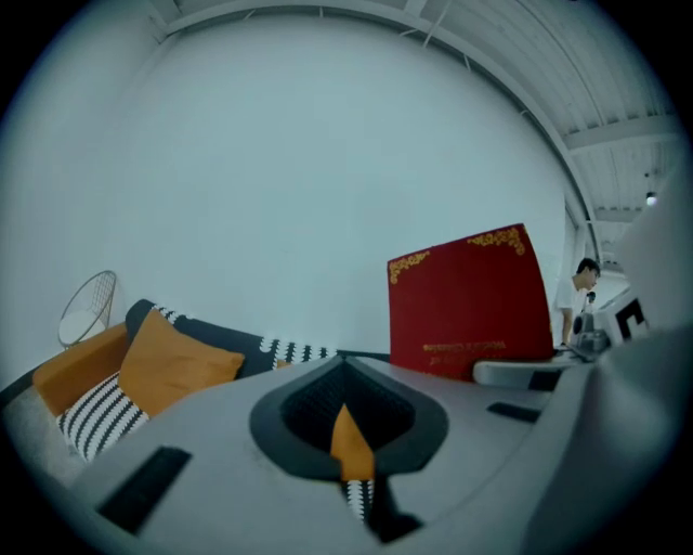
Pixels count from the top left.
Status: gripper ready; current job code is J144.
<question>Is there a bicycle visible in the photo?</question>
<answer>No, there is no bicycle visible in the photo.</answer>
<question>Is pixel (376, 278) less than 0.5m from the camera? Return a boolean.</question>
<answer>false</answer>
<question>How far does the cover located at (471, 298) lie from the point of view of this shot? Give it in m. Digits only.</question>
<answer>0.153</answer>
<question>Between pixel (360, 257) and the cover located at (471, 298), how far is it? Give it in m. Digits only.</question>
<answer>0.481</answer>
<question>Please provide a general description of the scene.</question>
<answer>The wide-angle view shows an indoor space with a large, pale, bare wall and a sofa holding orange and black-and-white patterned cushions. A dark red, book-like object with gold corner decorations stands to the right of centre, and a person is visible in the background at the far right. Parts of a grey and black device occupy the foreground.</answer>
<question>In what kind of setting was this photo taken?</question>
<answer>An indoor room with pale walls</answer>
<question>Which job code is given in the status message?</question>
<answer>The job code given is J144.</answer>
